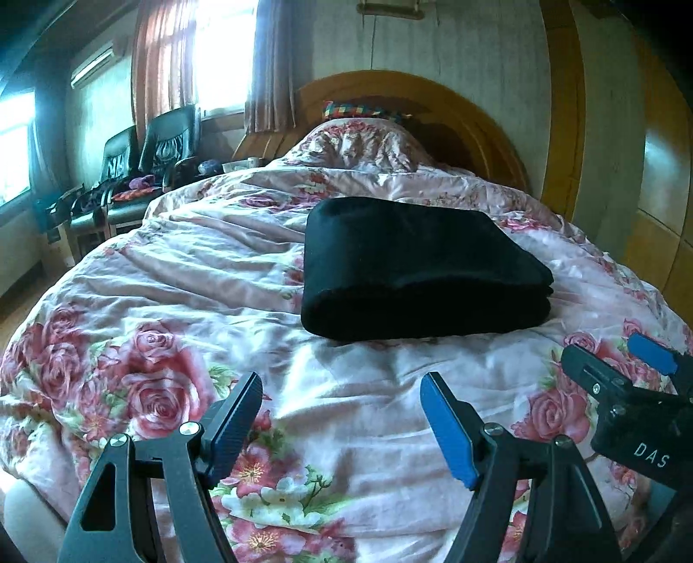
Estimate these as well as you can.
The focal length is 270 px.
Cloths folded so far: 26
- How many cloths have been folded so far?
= So far, 26 cloths have been folded.
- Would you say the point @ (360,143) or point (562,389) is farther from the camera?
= point @ (360,143)
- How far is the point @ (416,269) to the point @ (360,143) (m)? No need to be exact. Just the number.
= 1.26
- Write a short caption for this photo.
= A folded black cloth lies on a flowery bed in front of a robot gripper.
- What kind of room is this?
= A bedroom
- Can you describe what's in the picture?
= Black gripper jaws with blue pads reach over a bed with a pink rose-patterned cover and a folded black cloth on it, with dark chairs and bright windows in the background.
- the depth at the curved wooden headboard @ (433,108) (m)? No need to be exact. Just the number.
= 1.42
